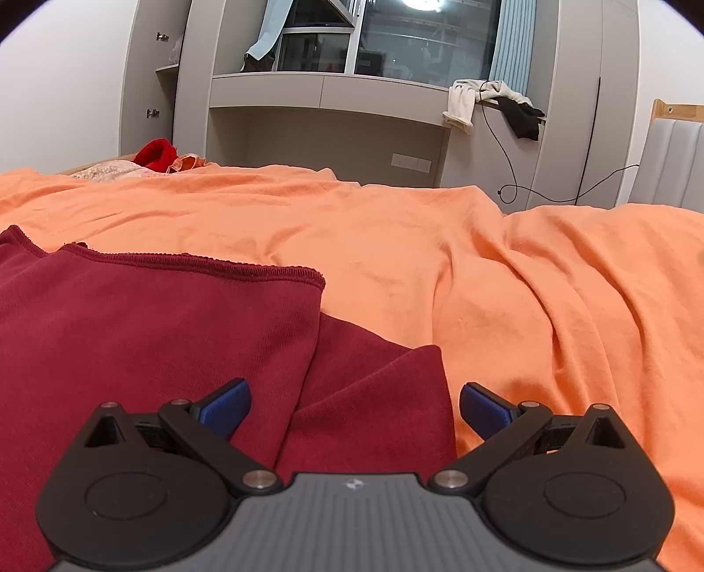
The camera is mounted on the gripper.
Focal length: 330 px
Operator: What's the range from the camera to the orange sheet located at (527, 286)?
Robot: The depth is 0.227 m.
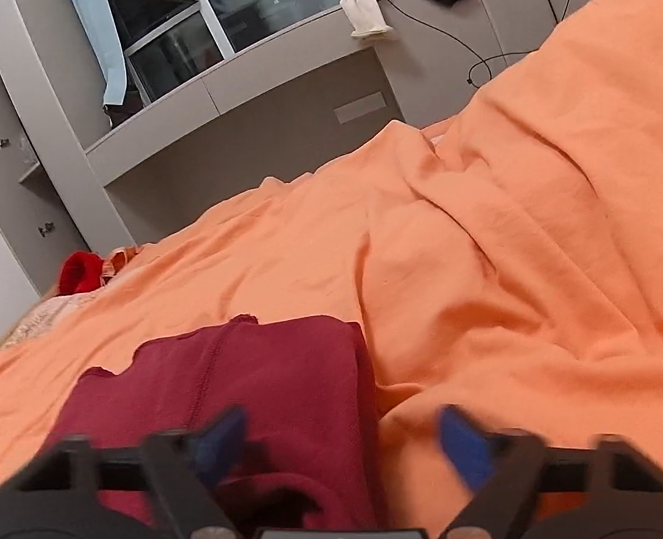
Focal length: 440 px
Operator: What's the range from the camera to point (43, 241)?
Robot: The depth is 2.002 m.
